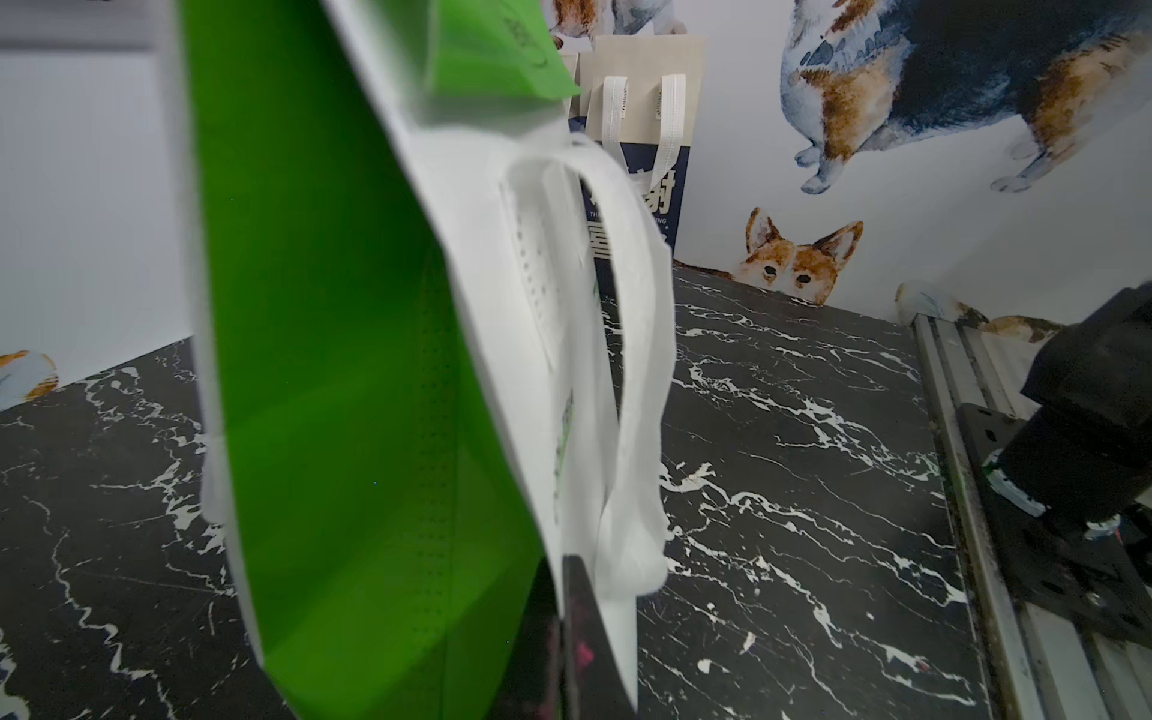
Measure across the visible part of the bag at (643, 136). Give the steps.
True span: about 12.0 cm
Edge pixels: (585, 128), (691, 143)
Span in pixels = sqrt((691 - 585)^2 + (143 - 128)^2) = 107 px
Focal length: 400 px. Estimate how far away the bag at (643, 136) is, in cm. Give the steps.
Depth = focal length * true span / span in pixels = 400 * 12.0 / 107 = 44.9 cm
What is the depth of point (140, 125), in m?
0.380
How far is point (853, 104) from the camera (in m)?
0.505
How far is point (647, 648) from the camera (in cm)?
22.5
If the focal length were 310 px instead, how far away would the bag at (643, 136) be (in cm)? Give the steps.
Depth = focal length * true span / span in pixels = 310 * 12.0 / 107 = 34.8 cm
